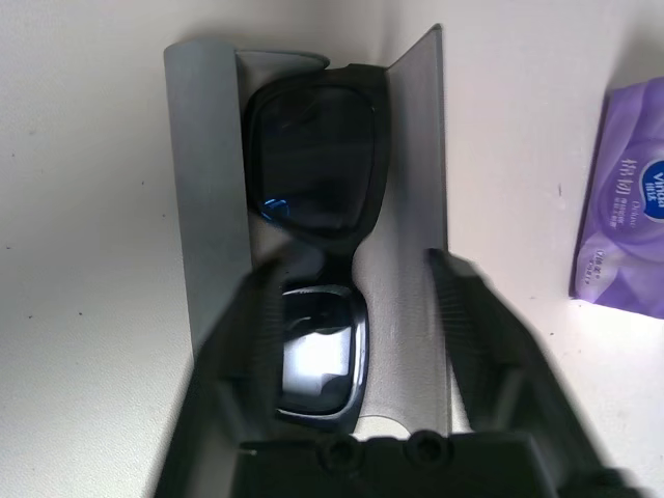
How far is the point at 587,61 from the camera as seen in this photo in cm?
22.1

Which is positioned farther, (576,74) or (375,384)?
(576,74)

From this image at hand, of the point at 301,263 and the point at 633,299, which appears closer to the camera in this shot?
the point at 301,263

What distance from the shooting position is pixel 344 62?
0.17 meters

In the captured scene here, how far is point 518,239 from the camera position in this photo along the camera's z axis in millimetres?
214

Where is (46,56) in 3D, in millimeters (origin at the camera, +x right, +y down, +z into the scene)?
(-97, -66, 139)

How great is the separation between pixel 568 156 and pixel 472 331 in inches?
6.96

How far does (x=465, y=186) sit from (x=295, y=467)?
170 mm

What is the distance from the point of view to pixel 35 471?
147 millimetres

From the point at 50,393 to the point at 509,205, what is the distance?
0.720 ft

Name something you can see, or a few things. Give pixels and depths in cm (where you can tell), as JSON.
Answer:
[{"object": "black sunglasses", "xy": [316, 300], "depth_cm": 14.5}, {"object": "open grey glasses case", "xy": [311, 250]}]

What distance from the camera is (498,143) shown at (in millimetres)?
205

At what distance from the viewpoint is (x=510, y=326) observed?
9.1cm

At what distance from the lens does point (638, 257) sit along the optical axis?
0.636 feet

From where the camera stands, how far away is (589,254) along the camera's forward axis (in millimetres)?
217

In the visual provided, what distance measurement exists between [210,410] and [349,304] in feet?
0.26

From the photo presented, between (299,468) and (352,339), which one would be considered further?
(352,339)

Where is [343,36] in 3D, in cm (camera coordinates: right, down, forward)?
(0.7, -9.1, 17.5)
